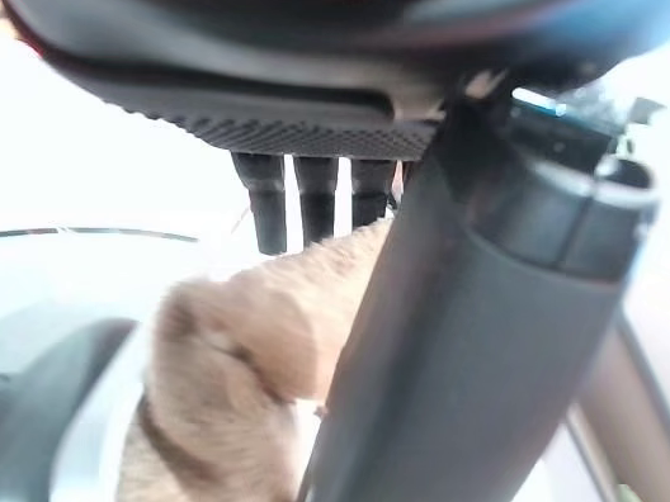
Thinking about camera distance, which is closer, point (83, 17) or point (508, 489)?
point (83, 17)

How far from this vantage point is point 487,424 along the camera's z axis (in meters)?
0.059

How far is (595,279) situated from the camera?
5.0cm

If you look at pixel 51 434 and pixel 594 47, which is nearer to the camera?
pixel 594 47

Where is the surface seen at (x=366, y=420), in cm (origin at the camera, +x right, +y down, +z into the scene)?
(0.6, 3.0, 6.7)

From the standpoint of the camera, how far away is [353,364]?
0.234 feet

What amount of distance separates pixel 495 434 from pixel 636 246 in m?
0.034

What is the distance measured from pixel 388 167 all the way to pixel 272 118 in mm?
52

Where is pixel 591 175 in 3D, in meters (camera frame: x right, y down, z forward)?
(0.031, -0.009, 0.046)

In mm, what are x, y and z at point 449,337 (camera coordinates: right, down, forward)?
(16, 12, 55)

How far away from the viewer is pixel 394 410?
6.3 centimetres

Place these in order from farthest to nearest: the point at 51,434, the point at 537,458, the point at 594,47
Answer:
1. the point at 51,434
2. the point at 537,458
3. the point at 594,47

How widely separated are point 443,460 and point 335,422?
0.071 ft

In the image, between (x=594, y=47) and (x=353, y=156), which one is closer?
(x=594, y=47)

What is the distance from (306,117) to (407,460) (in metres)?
0.061

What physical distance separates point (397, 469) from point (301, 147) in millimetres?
65

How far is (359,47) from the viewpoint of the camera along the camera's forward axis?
0.162 feet

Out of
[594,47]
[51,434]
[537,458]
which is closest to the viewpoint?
[594,47]

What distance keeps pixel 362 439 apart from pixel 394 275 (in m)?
0.031

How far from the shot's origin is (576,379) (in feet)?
0.194

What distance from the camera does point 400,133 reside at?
0.230ft

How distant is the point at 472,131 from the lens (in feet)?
0.169

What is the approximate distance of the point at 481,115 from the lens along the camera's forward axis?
5.1cm
